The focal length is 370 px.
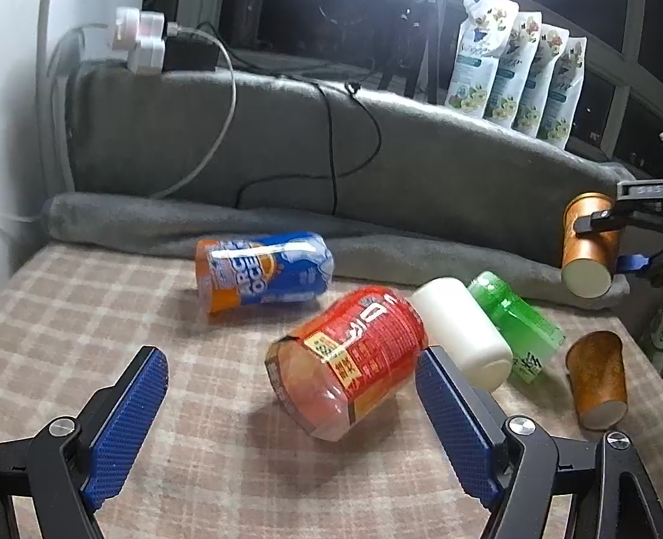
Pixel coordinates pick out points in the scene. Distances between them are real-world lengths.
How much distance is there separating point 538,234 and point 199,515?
1.687 feet

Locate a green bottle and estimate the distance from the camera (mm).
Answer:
[520, 325], 328 mm

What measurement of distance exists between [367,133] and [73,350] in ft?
1.19

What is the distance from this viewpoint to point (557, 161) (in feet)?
1.37

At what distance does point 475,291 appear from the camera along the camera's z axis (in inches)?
14.07

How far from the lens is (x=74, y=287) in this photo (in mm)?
310

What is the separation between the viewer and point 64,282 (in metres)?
0.31

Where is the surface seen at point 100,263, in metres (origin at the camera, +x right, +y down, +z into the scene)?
(-0.250, -0.005, 0.349)

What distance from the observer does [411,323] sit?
10.17 inches

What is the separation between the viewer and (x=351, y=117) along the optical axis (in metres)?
0.38

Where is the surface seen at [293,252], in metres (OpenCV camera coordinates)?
(-0.035, -0.015, 0.337)

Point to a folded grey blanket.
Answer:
(177, 224)

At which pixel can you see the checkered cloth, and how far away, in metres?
[57,332], 0.257 metres

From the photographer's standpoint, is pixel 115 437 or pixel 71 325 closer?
pixel 115 437

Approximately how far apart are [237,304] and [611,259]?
13.04 inches

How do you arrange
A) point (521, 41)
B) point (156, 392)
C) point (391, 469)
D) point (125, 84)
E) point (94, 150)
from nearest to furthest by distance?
point (156, 392) < point (391, 469) < point (125, 84) < point (94, 150) < point (521, 41)

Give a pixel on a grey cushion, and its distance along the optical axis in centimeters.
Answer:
(359, 150), 39.9 centimeters

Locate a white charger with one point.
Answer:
(138,36)

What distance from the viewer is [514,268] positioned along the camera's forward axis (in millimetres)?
445

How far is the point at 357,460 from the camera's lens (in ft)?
0.79

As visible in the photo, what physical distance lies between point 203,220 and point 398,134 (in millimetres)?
236

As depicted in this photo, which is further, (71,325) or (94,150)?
(94,150)
